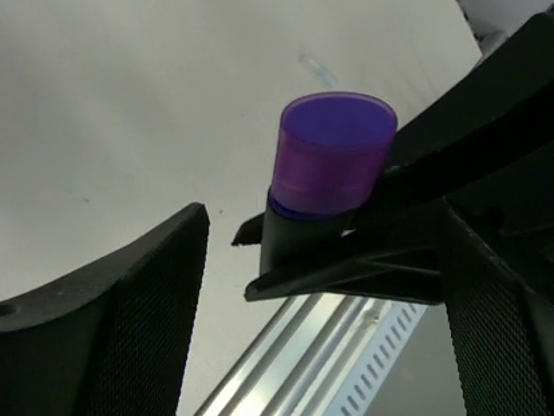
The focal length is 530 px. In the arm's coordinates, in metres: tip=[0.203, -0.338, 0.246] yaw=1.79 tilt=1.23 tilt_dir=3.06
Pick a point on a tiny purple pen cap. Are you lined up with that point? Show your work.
Tiny purple pen cap: at (335, 141)
Spot straight below the gripper: (317, 212)
Gap right in the picture: about -0.025 m, after correcting for the viewing angle (in raw pixels, the point is right of the landing spot)
Gap up in the picture: about 0.010 m
Picture right, in the arm's axes = (cos(yaw), sin(yaw)) = (cos(1.79), sin(1.79)) = (-0.217, 0.976)
Picture up, in the arm's axes = (-sin(yaw), cos(yaw)) = (-0.976, -0.217)
Move = gap right * picture right + gap up * picture up = -0.025 * (-0.217, 0.976) + 0.010 * (-0.976, -0.217) = (-0.004, -0.027) m
Target = tip + move = (0.203, -0.338) + (-0.004, -0.027) = (0.199, -0.365) m
Length of the move = sqrt((-0.004)^2 + (-0.027)^2) = 0.027 m
Lined up (within 0.02 m)? 0.027 >= 0.02, so no
